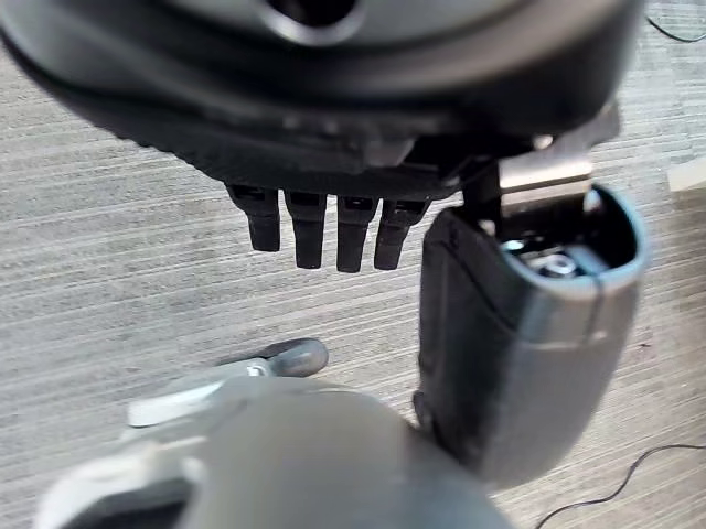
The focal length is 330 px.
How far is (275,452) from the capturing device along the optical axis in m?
0.087

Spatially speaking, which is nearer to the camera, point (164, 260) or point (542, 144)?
point (542, 144)

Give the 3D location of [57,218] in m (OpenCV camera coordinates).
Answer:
(-0.485, -0.091, 0.517)

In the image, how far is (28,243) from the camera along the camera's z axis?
0.510m

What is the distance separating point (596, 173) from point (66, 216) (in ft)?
3.315

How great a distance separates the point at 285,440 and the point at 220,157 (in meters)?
0.074

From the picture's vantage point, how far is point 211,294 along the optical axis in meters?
0.553

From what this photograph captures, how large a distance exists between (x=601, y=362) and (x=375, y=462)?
5.4 cm

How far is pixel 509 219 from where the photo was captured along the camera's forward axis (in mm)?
61

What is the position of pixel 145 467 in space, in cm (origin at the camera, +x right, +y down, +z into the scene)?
(-6.5, 5.5, 9.6)

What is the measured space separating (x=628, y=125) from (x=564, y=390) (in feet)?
3.147

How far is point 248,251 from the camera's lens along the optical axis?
0.567 metres

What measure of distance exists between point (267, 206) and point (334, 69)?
90mm

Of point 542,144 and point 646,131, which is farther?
point 646,131

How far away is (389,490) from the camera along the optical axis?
72 mm

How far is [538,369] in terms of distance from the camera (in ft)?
0.218

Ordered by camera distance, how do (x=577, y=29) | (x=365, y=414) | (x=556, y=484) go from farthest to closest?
(x=556, y=484) → (x=365, y=414) → (x=577, y=29)

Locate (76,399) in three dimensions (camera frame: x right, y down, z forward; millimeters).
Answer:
(-445, 186, 506)

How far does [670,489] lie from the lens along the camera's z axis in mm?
747

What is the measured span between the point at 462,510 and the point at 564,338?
41mm

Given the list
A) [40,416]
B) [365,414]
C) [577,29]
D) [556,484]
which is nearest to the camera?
[577,29]

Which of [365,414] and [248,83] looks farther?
[365,414]

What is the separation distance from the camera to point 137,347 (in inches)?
20.54
